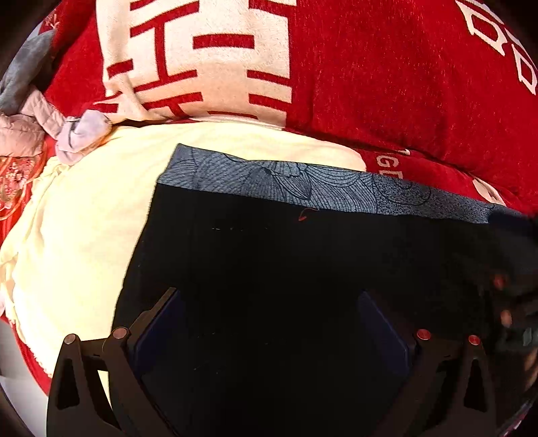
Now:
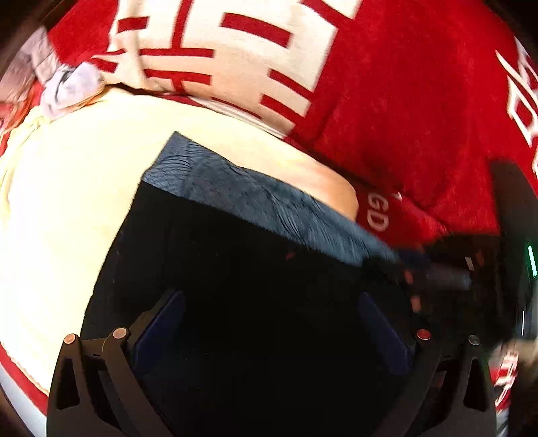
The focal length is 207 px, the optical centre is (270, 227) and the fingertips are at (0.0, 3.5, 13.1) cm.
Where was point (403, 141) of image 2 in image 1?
[388, 94]
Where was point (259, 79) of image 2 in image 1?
[241, 82]
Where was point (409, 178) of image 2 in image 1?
[407, 128]
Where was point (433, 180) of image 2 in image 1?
[431, 123]
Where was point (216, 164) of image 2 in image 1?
[217, 160]
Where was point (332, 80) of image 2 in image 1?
[303, 62]
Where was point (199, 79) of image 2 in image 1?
[192, 98]
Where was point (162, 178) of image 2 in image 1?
[174, 177]
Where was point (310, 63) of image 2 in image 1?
[279, 54]
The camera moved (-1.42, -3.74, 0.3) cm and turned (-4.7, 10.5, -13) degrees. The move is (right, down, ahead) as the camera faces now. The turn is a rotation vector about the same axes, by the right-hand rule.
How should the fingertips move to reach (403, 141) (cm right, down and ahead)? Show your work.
Match in image 1: (388, 94)
Lens distortion: too large to triangulate
Estimated depth ≈ 17.2 cm
Right of the camera ≈ 14.1 cm
Down from the camera ≈ -9.1 cm
From the fingertips = (right, down, depth) − fingertips = (14.1, -9.1, 17.2) − (0.0, 3.5, 13.1) = (14.1, -12.6, 4.1) cm
Between the fingers? no
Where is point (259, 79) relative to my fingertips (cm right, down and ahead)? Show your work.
Match in image 1: (241, 82)
Lens distortion: too large to triangulate
Estimated depth ≈ 16.6 cm
Right of the camera ≈ -1.1 cm
Down from the camera ≈ -14.7 cm
From the fingertips = (right, down, depth) − fingertips = (-1.1, -14.7, 16.6) − (0.0, 3.5, 13.1) = (-1.1, -18.2, 3.5) cm
Between the fingers? no
